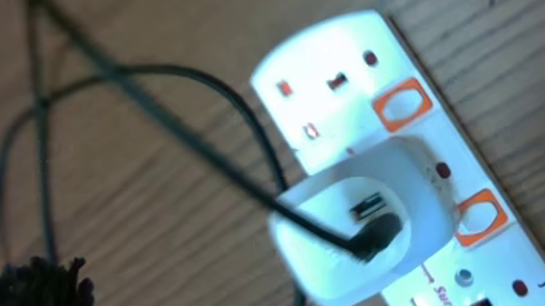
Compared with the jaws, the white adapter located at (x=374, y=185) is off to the right.
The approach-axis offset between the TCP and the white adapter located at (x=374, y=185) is 79 millimetres.
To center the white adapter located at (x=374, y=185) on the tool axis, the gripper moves 19 millimetres right and 29 millimetres down.
